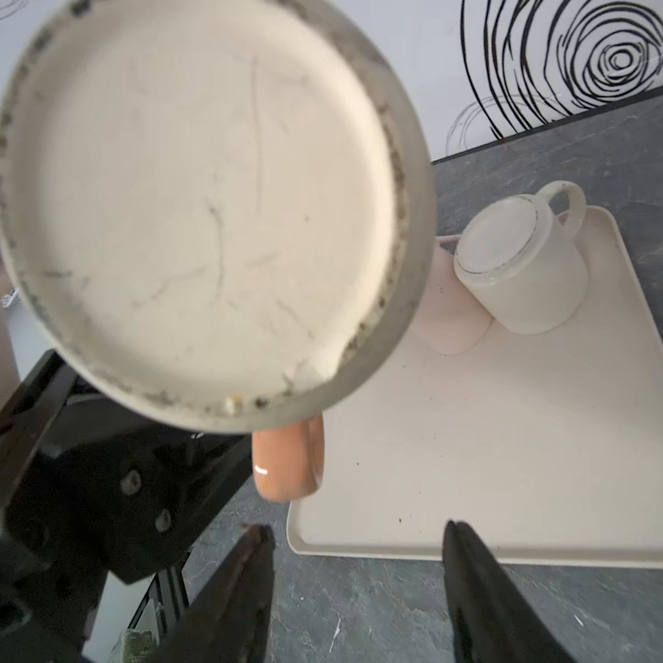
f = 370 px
Question: A puck slides from the white mug horizontally toward the left border of the image. Will it go over the image's central vertical line?
[a] no
[b] yes
Answer: [b] yes

Question: Suppose the image is cut in two down the middle and only the left piece is saved. Is the white mug in the saved piece?
[a] no
[b] yes
Answer: [a] no

